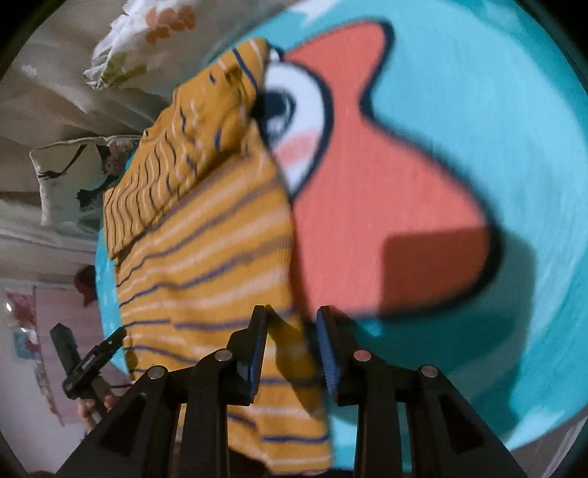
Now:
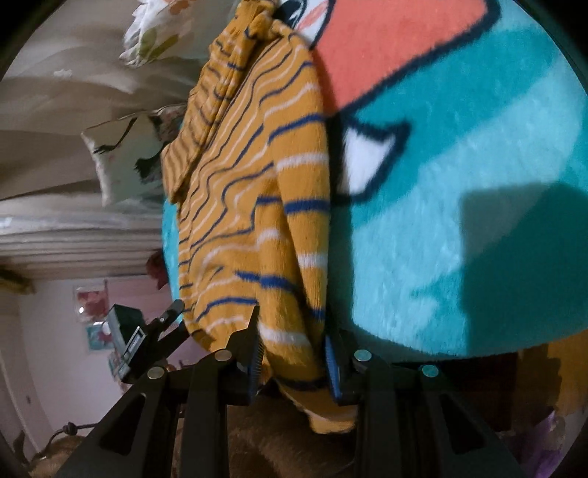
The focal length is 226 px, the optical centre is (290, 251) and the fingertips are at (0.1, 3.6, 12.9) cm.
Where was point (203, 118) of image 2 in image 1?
[150, 200]
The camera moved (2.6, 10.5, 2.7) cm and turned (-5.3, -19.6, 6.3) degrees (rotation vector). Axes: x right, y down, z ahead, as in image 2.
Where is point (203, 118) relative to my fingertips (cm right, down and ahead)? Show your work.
In image 1: (150, 200)
Lens distortion: too large to triangulate
Depth by eye ≈ 24.3 cm
Right of the camera ≈ -11.5 cm
Down from the camera ≈ -17.6 cm
Offset = (right, down, depth) - fingertips = (-11.5, -17.6, 24.3) - (0.1, 3.6, 12.9) = (-11.6, -21.2, 11.4) cm
Between the fingers? no
